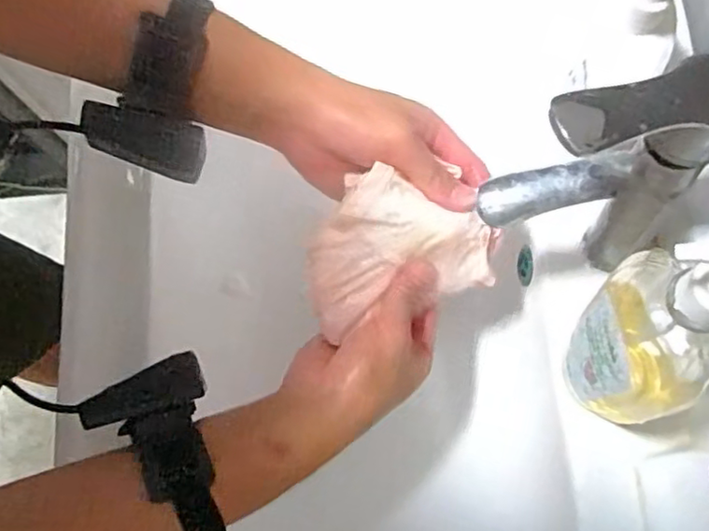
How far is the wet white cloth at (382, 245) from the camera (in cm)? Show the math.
Edge pixels: (310, 257), (490, 257)
Physical span: about 12.1 cm
Span in pixels = 490 - 310 = 180 px
Focal length: about 630 px
Distance from the camera = focal length * physical span / span in pixels = 630 * 12.1 / 180 = 42.4 cm
